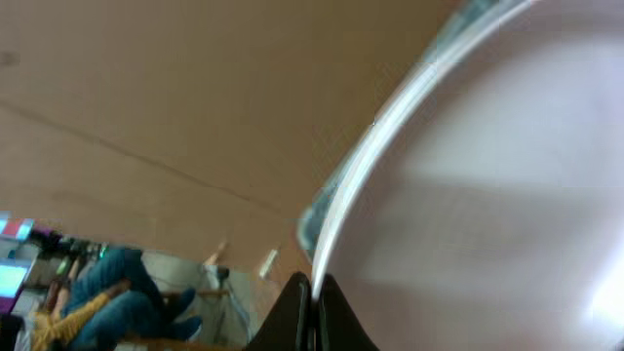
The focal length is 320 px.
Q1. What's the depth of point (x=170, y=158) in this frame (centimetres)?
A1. 41.8 centimetres.

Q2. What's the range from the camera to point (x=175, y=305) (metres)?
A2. 1.773 metres.

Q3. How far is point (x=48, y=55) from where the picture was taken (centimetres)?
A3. 32.1 centimetres.

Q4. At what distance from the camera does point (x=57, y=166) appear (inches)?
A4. 14.7 inches.

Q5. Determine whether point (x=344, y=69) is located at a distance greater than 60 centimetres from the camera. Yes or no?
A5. No.

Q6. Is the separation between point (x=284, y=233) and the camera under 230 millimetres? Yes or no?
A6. No.

